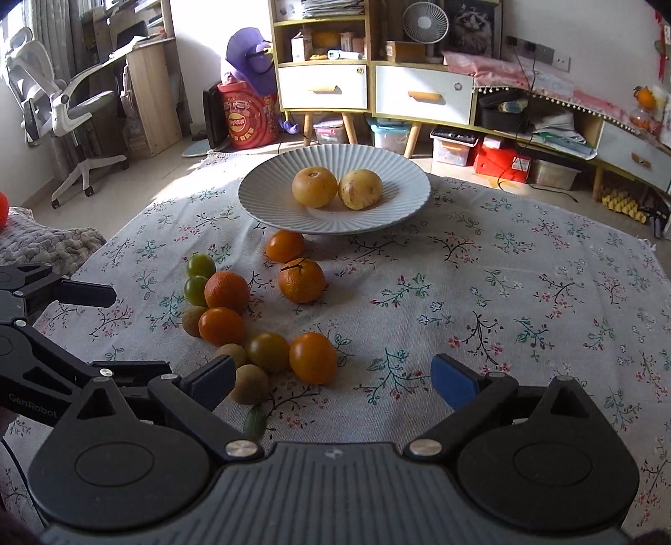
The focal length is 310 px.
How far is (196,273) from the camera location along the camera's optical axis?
0.867ft

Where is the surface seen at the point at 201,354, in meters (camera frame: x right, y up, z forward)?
(-0.102, -0.054, 0.224)

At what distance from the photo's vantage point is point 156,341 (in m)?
0.23

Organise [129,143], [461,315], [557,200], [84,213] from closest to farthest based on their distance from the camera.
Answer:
[461,315]
[557,200]
[84,213]
[129,143]

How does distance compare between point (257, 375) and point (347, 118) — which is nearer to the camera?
point (257, 375)

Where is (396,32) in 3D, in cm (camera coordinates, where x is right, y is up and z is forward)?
(24.2, 96.0, 87.9)

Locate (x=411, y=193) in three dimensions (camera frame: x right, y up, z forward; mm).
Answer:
(84, 98, 315)

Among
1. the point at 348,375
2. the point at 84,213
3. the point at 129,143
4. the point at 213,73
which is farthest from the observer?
the point at 129,143

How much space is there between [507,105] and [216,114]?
1.23m

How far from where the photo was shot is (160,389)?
0.07 metres

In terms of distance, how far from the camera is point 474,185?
0.38m

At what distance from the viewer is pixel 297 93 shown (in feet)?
3.52

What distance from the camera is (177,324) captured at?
0.803ft

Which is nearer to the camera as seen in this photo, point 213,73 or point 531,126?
point 531,126

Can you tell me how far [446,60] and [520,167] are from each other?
495 millimetres

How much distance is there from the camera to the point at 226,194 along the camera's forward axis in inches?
15.15

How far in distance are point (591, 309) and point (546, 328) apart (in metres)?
0.07

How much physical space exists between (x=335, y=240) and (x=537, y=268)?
211 millimetres

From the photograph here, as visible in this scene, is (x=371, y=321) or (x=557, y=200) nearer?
(x=371, y=321)

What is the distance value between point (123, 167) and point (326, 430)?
1.91 metres

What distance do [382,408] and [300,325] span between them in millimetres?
92

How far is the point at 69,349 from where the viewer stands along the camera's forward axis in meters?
0.22

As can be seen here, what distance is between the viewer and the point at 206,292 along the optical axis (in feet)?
0.77
